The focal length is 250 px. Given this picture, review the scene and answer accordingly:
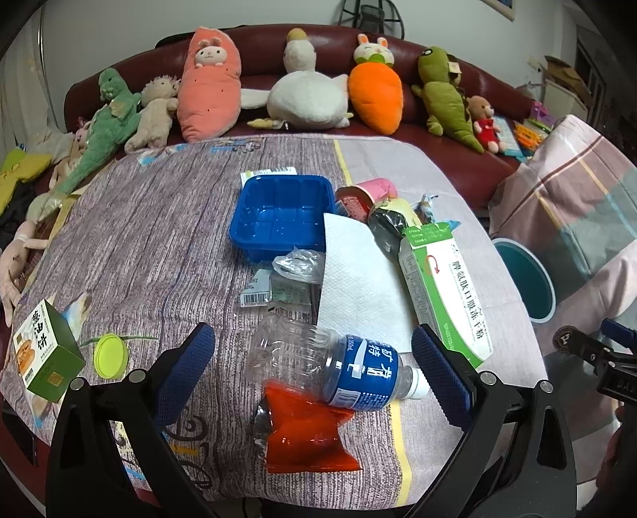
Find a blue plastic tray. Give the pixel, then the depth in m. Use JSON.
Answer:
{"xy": [283, 215], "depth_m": 0.367}

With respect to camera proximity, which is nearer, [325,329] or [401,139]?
[325,329]

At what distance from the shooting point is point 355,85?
80.6 cm

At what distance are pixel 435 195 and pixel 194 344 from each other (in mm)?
481

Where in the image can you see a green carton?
(44, 359)

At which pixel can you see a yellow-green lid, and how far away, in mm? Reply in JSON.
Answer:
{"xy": [112, 355], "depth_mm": 196}

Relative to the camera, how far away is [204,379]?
20.4 cm

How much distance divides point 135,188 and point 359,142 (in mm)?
547

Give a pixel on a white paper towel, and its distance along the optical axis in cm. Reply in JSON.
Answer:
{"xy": [358, 279], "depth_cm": 23.6}

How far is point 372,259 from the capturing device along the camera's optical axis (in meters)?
0.25

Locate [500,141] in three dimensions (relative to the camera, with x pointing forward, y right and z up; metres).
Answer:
(0.930, 1.036, 0.643)

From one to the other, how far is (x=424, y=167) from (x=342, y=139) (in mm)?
219

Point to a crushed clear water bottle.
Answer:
(331, 367)

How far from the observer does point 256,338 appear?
235 mm

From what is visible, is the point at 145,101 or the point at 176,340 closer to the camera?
the point at 176,340

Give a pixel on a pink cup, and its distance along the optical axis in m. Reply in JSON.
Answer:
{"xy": [378, 189], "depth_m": 0.332}

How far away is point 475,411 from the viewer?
52 mm

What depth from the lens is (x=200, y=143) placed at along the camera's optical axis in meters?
0.54

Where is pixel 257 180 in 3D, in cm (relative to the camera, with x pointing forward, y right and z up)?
(34.4, -8.1, 11.6)

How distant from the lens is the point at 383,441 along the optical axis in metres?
0.17

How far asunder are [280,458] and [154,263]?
0.30 metres

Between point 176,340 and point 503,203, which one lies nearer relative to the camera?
point 176,340

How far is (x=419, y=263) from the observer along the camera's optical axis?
214 millimetres
